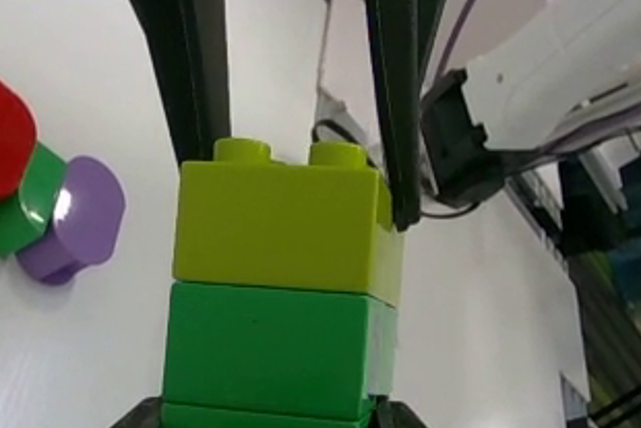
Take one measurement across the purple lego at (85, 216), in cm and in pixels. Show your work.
True size ≈ 6.7 cm
Edges: (48, 284), (110, 172)
Size in the image = √((110 − 48)² + (284 − 172)²) = 128 px
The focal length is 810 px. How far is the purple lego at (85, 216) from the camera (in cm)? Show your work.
Distance = focal length × true size / size in the image = 810 × 6.7 / 128 = 42.4 cm
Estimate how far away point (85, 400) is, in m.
0.402
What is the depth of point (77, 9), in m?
0.493
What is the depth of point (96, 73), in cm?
48.8
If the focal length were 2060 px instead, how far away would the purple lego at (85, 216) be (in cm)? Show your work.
Distance = focal length × true size / size in the image = 2060 × 6.7 / 128 = 107.8 cm
